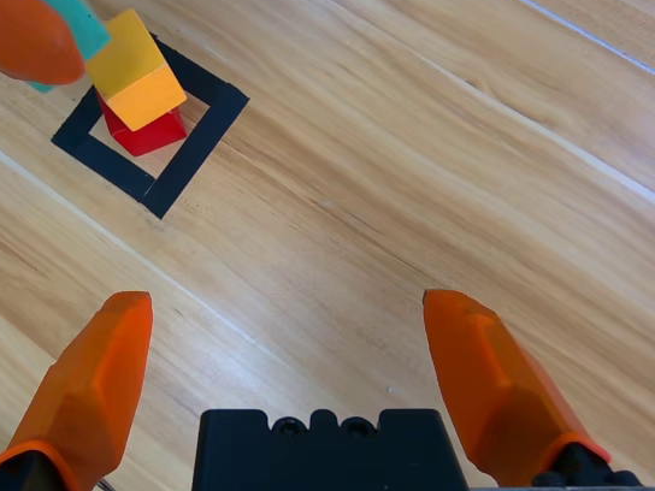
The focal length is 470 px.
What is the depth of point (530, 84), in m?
0.301
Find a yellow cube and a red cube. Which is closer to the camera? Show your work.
Yellow cube: pixel (129, 71), depth ≈ 24.3 cm
Red cube: pixel (166, 131), depth ≈ 30.8 cm
Depths: 24.3 < 30.8
Closer: yellow cube
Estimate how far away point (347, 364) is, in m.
0.299
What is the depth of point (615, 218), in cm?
28.9
